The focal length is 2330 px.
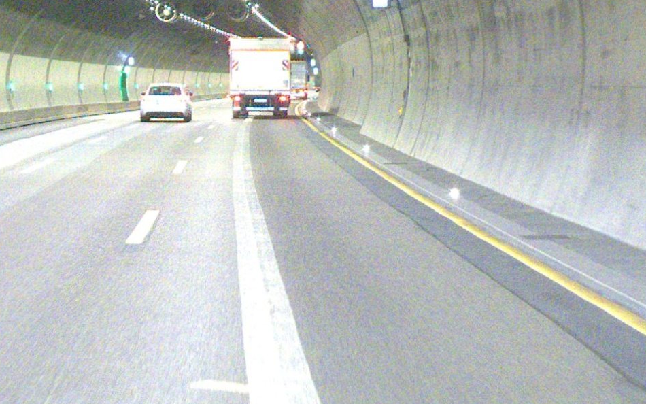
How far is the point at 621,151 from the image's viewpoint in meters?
23.3

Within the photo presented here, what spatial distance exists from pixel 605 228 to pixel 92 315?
8.54 m

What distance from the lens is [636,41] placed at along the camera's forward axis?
75.6 feet

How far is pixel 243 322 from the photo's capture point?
15.2 metres

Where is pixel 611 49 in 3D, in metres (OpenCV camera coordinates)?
(3.05, -1.60, 24.68)

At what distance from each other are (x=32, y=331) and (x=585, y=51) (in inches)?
523

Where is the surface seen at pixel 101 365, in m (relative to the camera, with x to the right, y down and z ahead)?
(-1.21, 0.89, 12.78)

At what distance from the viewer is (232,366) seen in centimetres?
1267

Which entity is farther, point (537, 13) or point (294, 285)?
point (537, 13)

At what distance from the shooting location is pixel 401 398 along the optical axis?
11.7 m

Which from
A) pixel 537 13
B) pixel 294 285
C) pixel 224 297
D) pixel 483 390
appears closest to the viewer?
pixel 483 390

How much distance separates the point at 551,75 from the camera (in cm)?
2967

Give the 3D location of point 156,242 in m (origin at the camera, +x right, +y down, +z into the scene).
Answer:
(-1.61, 0.39, 22.56)

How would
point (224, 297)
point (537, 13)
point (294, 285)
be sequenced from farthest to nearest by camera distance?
point (537, 13) → point (294, 285) → point (224, 297)

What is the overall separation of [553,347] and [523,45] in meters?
19.0

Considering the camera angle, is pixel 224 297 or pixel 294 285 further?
pixel 294 285

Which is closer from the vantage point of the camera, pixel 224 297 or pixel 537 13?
pixel 224 297

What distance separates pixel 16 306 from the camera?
631 inches

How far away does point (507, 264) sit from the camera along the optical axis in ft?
66.0

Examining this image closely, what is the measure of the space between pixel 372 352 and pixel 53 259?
283 inches

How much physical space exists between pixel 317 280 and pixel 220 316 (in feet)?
9.37

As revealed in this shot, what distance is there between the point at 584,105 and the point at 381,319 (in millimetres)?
11425

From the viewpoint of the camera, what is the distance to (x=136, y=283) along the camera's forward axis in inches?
711
